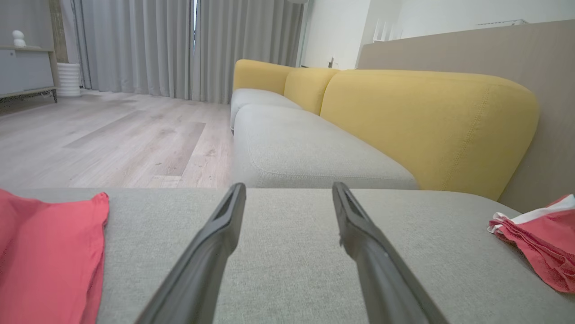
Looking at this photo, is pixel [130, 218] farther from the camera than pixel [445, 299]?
yes
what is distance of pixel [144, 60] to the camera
Somewhere near 2949 millimetres.
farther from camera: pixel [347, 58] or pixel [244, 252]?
The farther one is pixel [347, 58].
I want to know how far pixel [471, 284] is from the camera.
242 millimetres or so.
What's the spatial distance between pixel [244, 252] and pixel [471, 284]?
The distance is about 260 millimetres.
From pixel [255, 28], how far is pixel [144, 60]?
The distance is about 1608 millimetres.
